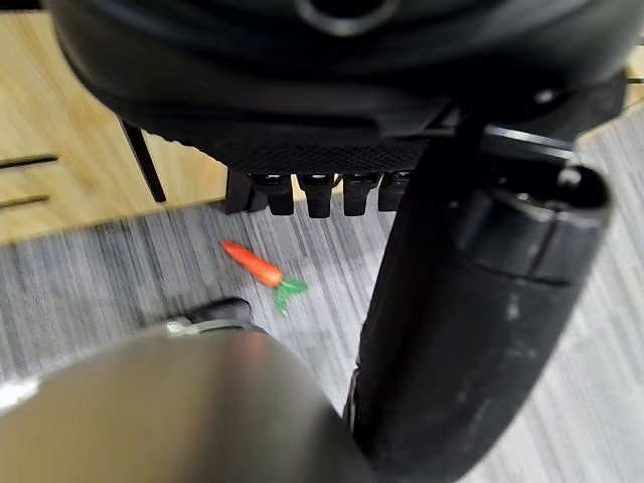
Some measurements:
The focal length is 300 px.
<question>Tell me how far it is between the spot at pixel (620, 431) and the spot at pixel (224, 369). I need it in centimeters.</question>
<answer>122.2 cm</answer>
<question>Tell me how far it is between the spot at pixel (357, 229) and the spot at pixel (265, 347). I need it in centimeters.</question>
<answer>59.3 cm</answer>
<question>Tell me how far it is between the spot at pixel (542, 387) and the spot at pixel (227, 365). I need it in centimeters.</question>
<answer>94.5 cm</answer>
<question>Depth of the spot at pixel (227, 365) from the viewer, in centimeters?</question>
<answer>11.9 cm</answer>
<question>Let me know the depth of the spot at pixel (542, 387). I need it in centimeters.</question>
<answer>80.2 cm</answer>
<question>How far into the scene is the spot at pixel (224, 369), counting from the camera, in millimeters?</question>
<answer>114 mm</answer>
